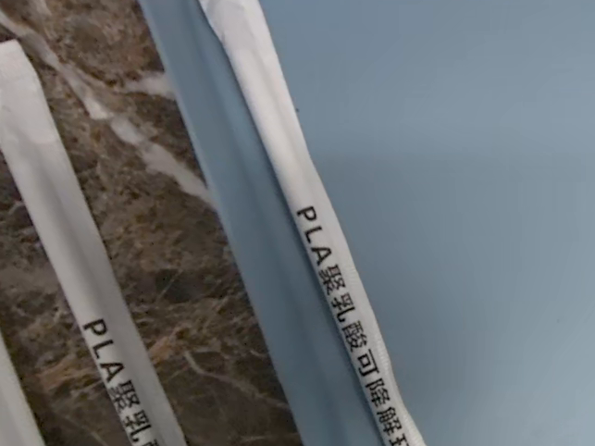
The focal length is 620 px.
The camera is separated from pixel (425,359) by 163 mm.
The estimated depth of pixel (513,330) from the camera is 165 mm.
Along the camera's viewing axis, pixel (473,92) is 181 mm out.
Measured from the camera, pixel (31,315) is 178 mm away.
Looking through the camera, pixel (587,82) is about 181 mm away.
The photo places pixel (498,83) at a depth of 182 mm.
